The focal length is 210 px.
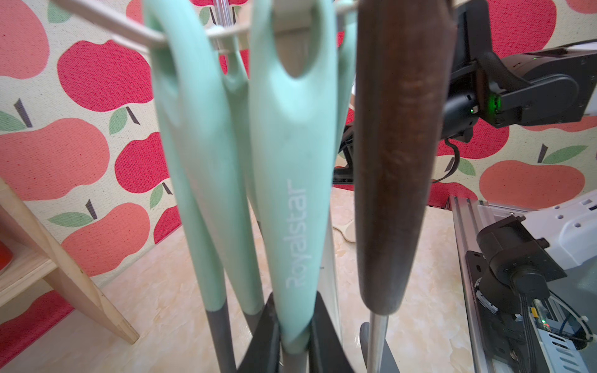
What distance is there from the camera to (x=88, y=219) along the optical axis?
459 mm

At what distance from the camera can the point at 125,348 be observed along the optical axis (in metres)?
0.367

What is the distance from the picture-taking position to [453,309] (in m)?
0.372

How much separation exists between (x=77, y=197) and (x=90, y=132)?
13.1cm

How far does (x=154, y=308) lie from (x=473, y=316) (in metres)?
0.596

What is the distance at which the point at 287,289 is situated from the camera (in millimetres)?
68

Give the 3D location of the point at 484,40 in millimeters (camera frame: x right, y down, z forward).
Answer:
(162, -113, 177)

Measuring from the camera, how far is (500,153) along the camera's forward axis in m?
0.522

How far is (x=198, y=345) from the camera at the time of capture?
0.361 meters

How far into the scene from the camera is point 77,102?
0.425m

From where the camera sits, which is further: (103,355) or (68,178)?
(68,178)

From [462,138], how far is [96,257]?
716mm

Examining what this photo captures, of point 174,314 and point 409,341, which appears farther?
point 174,314

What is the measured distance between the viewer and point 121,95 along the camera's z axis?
485mm

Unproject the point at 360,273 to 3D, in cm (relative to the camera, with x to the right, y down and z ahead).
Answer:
(2.5, 3.2, 7.9)

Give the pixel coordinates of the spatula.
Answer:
(291,193)

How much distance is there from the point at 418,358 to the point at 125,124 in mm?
729

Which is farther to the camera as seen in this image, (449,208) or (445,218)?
(449,208)
